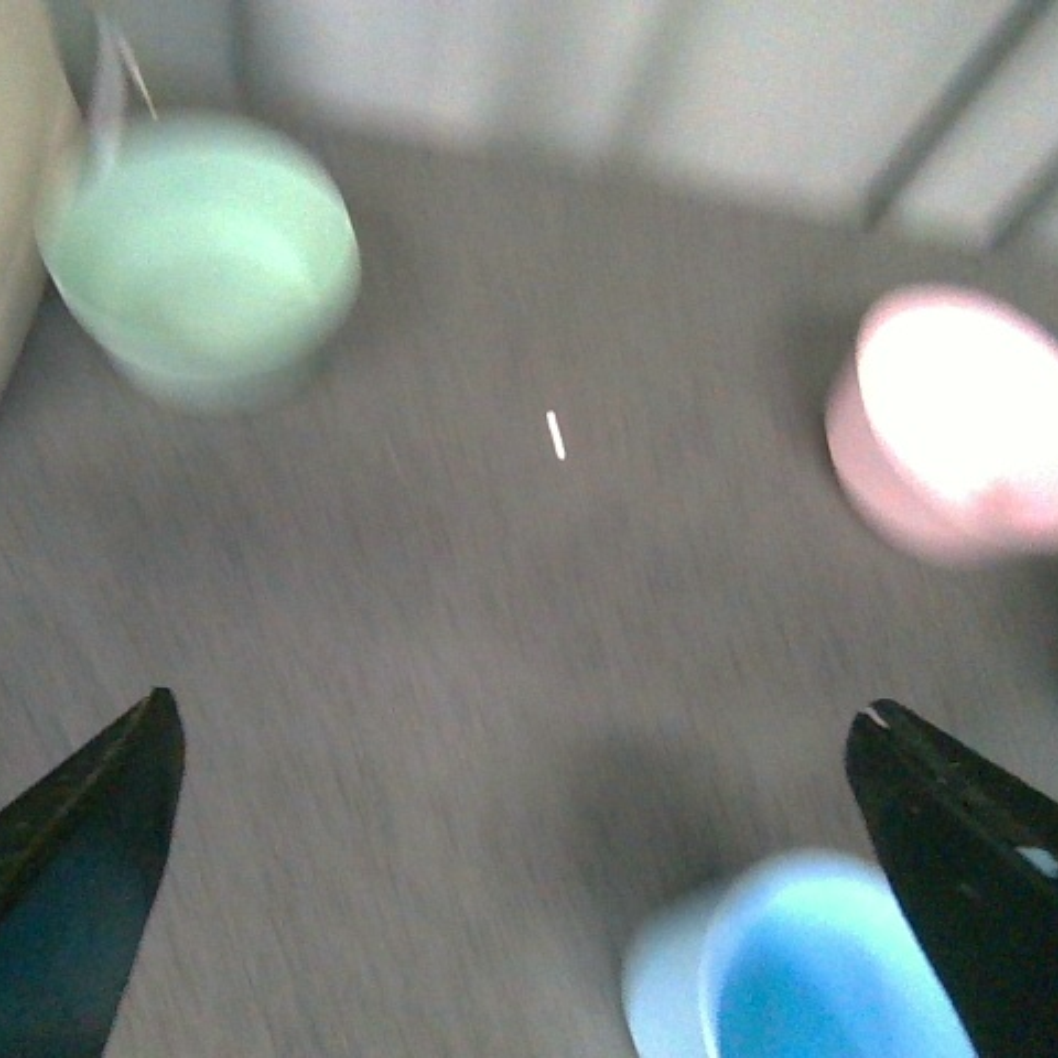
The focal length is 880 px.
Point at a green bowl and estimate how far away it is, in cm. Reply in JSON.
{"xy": [203, 252], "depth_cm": 38.9}
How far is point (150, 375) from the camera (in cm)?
34.1
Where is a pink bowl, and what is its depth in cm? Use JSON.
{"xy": [973, 452], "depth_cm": 41.6}
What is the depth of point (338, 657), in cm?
32.3
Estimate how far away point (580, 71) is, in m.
0.434
